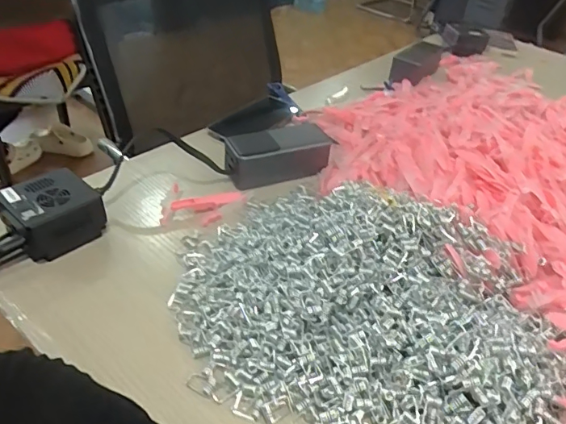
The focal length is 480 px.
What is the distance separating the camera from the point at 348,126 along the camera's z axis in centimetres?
69.1

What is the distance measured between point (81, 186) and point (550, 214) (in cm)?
48.9

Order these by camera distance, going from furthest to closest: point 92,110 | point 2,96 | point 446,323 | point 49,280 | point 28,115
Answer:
point 92,110 > point 28,115 > point 2,96 > point 49,280 > point 446,323

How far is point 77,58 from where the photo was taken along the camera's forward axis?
1.276 m

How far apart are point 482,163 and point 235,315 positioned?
1.143ft

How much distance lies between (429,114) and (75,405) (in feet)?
1.950

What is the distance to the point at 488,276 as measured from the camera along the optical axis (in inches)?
17.50

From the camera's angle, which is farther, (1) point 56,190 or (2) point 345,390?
(1) point 56,190

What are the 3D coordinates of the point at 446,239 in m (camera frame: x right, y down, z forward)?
(0.162, 0.027, 0.466)

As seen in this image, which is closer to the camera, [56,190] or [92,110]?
[56,190]

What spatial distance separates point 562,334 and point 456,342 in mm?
94

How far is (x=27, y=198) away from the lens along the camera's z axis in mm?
462

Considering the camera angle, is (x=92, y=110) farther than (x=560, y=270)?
Yes

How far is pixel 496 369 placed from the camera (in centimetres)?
36.4

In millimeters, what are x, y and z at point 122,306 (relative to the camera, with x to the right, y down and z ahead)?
(-147, 87, 441)

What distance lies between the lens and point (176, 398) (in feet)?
1.203

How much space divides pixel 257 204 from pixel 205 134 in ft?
0.570

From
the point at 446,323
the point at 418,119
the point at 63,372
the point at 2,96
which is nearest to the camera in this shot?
the point at 63,372

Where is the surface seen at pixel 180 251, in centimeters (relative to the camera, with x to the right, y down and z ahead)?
(-10.4, 4.1, 48.7)

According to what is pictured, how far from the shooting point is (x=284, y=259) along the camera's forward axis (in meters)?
0.451

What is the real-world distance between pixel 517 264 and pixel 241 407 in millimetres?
300

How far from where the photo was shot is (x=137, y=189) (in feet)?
1.826

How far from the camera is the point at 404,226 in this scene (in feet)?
1.544
